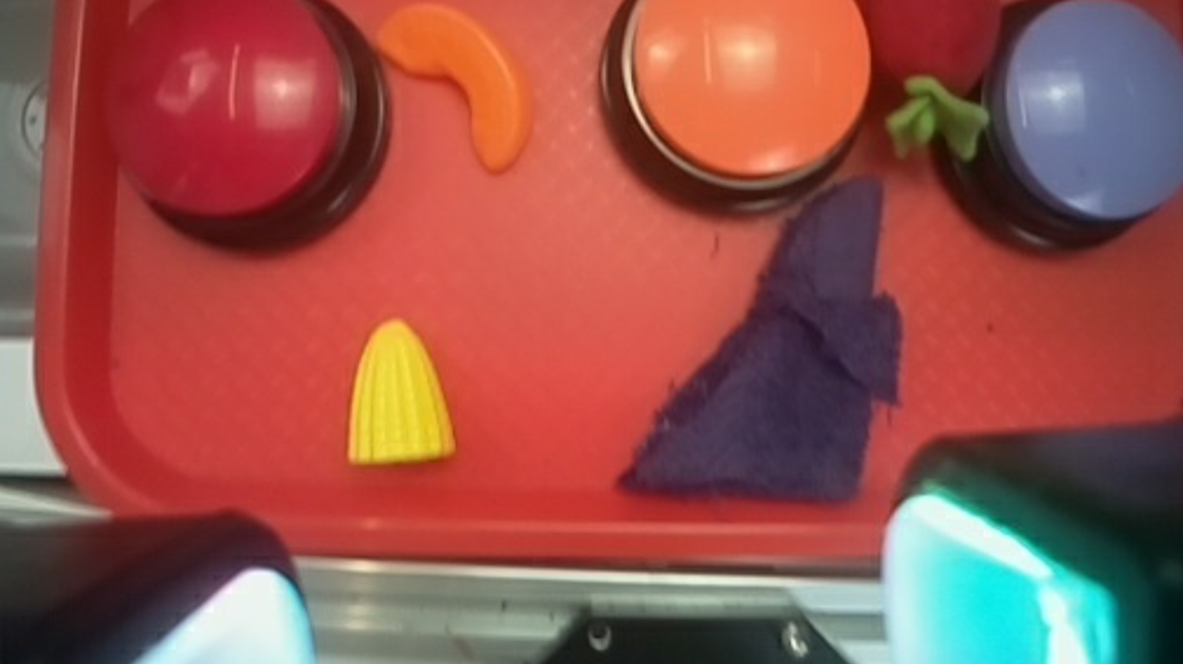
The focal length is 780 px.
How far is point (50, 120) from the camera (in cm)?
23.2
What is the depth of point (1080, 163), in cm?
23.4
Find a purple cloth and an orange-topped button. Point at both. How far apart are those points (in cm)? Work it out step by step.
Purple cloth: at (768, 421), depth ~ 24.2 cm
Orange-topped button: at (747, 38), depth ~ 22.6 cm
Offset in the image plane ~ 11.5 cm
Depth offset = 24.2 - 22.6 = 1.6 cm
Distance = sqrt(offset in the image plane**2 + depth offset**2) = sqrt(11.5**2 + 1.6**2) = 11.6 cm
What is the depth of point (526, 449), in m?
0.25
